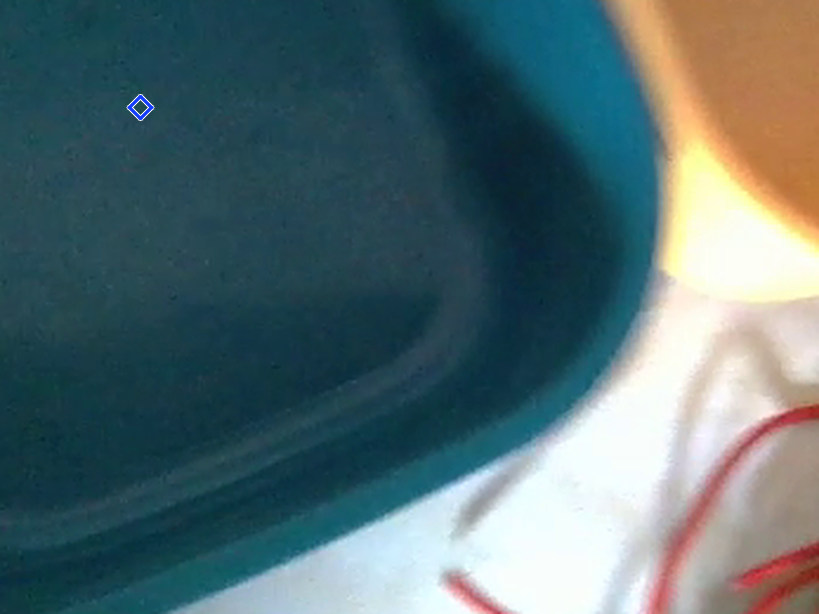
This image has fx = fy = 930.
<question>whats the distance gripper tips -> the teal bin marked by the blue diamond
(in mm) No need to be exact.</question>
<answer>143</answer>
